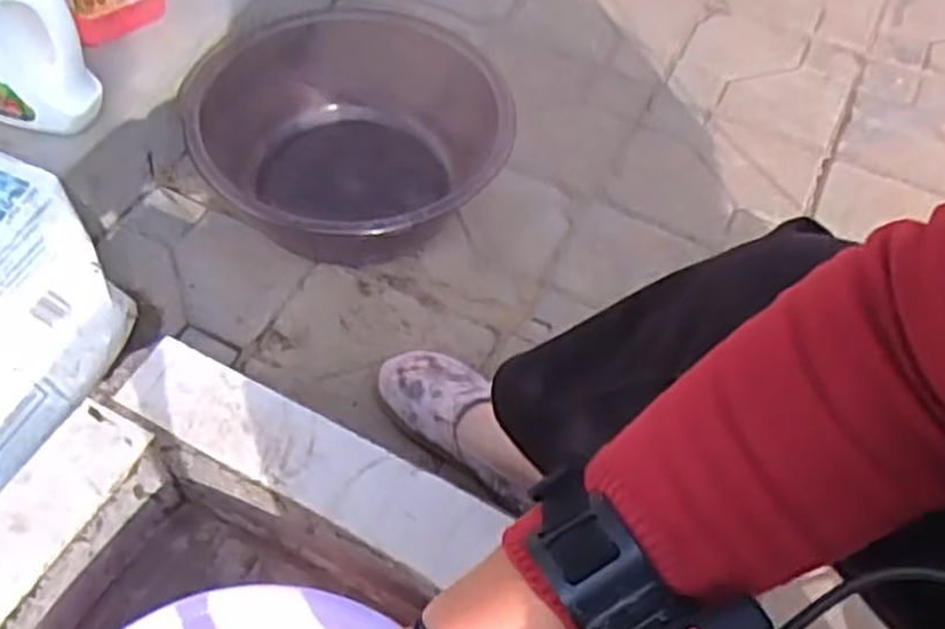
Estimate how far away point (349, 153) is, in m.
0.960
